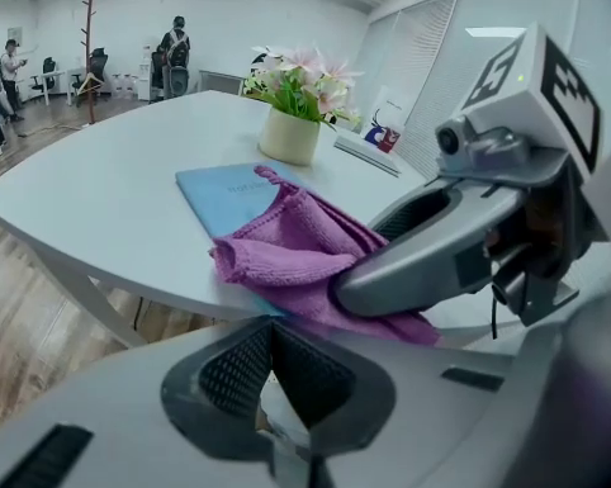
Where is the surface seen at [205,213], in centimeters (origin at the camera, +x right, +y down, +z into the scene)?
(-8.7, -2.6, 15.1)

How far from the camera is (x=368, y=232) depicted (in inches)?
4.29

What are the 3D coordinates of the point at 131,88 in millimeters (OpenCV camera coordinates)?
(-3878, -3533, 2361)

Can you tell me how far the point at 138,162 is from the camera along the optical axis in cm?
16.8

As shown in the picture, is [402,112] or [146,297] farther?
[402,112]

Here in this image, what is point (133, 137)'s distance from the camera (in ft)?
0.66

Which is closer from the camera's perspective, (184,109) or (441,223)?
(441,223)

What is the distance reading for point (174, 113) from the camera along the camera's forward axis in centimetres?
31.8

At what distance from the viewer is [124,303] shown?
52.9 cm

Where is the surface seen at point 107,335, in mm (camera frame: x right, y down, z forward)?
(-663, 354, 430)

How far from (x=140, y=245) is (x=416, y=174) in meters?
0.86

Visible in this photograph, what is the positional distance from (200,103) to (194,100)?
38mm

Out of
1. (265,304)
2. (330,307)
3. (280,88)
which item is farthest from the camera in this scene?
(280,88)

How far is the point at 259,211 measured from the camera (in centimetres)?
17.9

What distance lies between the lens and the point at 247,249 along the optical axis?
90 mm

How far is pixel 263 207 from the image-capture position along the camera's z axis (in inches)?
7.28

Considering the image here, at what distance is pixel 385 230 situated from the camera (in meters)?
0.13

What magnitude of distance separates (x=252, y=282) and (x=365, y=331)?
68mm

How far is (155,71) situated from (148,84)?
1.221 feet

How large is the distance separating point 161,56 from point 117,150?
4.64 metres

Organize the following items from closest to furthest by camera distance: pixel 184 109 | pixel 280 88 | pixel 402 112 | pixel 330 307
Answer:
1. pixel 330 307
2. pixel 280 88
3. pixel 184 109
4. pixel 402 112

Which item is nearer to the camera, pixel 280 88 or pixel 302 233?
pixel 302 233

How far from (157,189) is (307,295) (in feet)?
0.59
